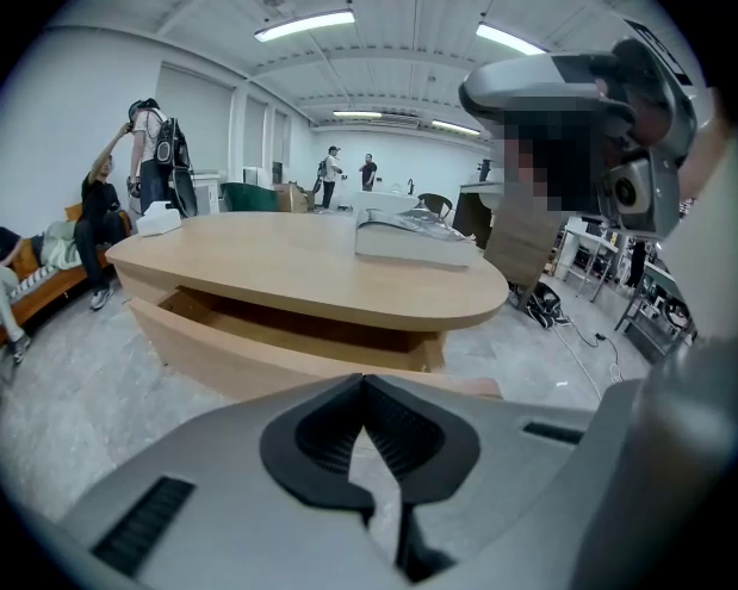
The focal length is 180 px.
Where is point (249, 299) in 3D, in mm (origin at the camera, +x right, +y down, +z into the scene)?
(-111, 5, 149)

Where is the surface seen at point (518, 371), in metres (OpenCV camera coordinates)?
(0.680, 0.352, 0.658)

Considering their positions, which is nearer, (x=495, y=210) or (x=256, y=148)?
(x=495, y=210)

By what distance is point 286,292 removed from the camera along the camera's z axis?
0.148 meters

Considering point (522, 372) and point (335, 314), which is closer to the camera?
point (335, 314)

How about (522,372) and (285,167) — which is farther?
(285,167)

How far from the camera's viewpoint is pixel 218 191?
2144mm

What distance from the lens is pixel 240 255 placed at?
0.211 metres

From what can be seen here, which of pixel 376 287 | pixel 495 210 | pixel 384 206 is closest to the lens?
pixel 376 287

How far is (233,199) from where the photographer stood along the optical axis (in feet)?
7.061

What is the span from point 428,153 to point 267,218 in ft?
15.981

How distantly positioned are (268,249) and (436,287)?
233 millimetres

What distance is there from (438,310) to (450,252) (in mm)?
141

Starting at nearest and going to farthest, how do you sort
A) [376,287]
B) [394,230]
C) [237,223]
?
1. [376,287]
2. [394,230]
3. [237,223]

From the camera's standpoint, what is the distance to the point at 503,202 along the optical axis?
0.779m

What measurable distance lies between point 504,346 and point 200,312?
44.70 inches

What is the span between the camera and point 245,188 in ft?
6.803

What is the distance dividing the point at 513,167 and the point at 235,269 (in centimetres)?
126.1

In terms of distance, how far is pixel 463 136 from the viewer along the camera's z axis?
3.235 metres

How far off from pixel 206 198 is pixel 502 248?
2.912m

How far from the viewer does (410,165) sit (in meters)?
3.849

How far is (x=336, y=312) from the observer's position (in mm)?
145

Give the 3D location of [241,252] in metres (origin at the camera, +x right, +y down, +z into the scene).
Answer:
(-0.183, -0.061, 0.222)
